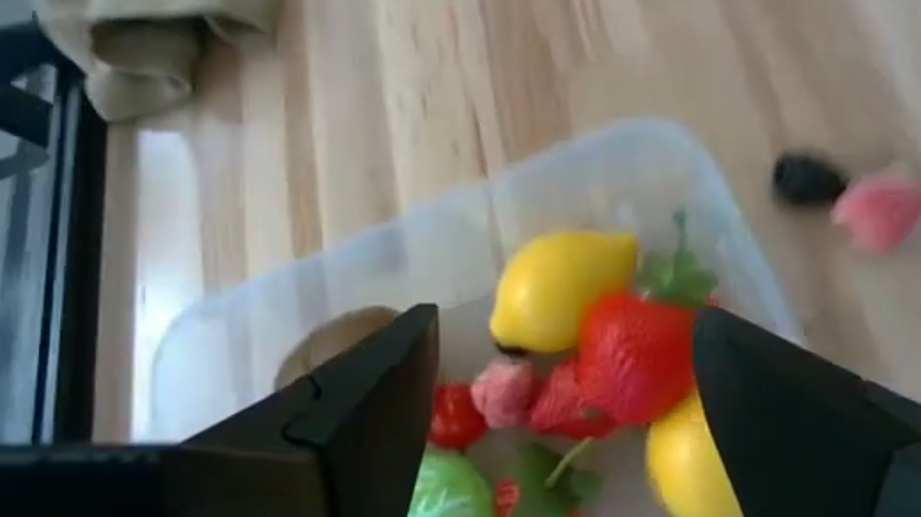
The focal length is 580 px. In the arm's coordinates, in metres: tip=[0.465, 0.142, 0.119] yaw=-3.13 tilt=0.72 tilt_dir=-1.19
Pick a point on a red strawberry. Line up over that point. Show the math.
Red strawberry: at (636, 353)
Going straight down, the gripper lands at: (634, 370)
Gap right in the image ≈ 0.001 m
Gap up in the image ≈ 0.005 m
Image right, in the arm's axes = (cos(yaw), sin(yaw)) = (cos(-3.13), sin(-3.13)) = (-1.000, -0.012)
Image up, in the arm's axes = (-sin(yaw), cos(yaw)) = (0.012, -1.000)
Move = gap right × image right + gap up × image up = 0.001 × (-1.000, -0.012) + 0.005 × (0.012, -1.000) = (-0.001, -0.005) m
Goal = tip + move = (0.465, 0.142) + (-0.001, -0.005) = (0.464, 0.137) m
Length of the move = √((-0.001)² + (-0.005)²) = 0.005 m
Lined up already (within 0.02 m)? 0.005 < 0.02, so yes
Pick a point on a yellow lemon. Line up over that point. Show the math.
Yellow lemon: at (558, 287)
Going straight down, the gripper lands at: (634, 370)
Gap right in the image ≈ -0.025 m
Gap up in the image ≈ 0.029 m
Image right, in the arm's axes = (cos(yaw), sin(yaw)) = (cos(-3.13), sin(-3.13)) = (-1.000, -0.012)
Image up, in the arm's axes = (-sin(yaw), cos(yaw)) = (0.012, -1.000)
Move = gap right × image right + gap up × image up = -0.025 × (-1.000, -0.012) + 0.029 × (0.012, -1.000) = (0.025, -0.029) m
Goal = tip + move = (0.465, 0.142) + (0.025, -0.029) = (0.490, 0.113) m
Length of the move = √(0.025² + (-0.029)²) = 0.038 m
Lined up already (within 0.02 m)? 0.038 ≥ 0.02, so no
